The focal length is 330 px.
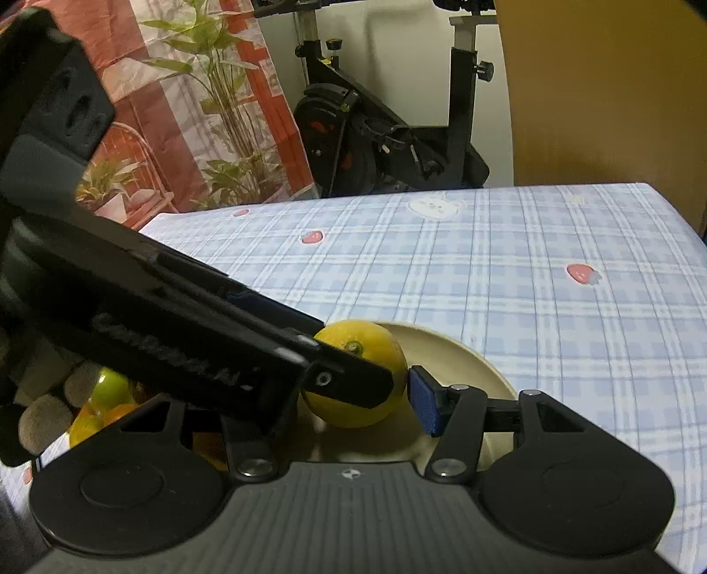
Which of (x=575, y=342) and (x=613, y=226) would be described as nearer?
(x=575, y=342)

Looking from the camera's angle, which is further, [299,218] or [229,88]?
[229,88]

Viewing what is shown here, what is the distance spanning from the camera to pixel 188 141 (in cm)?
85.1

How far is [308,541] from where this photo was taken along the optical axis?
3.8 cm

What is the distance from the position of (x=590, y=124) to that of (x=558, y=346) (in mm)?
319

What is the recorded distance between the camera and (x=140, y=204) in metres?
0.819

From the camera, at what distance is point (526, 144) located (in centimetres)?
38.6

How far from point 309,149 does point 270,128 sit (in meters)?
0.253

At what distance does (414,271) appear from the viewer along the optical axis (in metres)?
0.263

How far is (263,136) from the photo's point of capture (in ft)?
3.302

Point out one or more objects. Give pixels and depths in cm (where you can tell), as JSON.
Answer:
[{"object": "yellow lemon", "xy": [376, 346], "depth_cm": 13.4}, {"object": "cream plate", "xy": [464, 367], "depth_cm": 16.3}, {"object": "green fruit", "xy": [108, 389]}, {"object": "exercise bike", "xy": [376, 133], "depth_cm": 74.3}]

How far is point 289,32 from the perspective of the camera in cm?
112.2

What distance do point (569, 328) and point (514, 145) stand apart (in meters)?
0.335

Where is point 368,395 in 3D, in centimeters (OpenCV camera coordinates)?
(0.7, 4.1, 12.3)

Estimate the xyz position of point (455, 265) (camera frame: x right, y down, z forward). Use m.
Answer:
(0.084, -0.019, 0.255)

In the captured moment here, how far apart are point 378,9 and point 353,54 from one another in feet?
0.830

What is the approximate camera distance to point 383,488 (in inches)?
2.03

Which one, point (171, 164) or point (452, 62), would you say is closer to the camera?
point (452, 62)
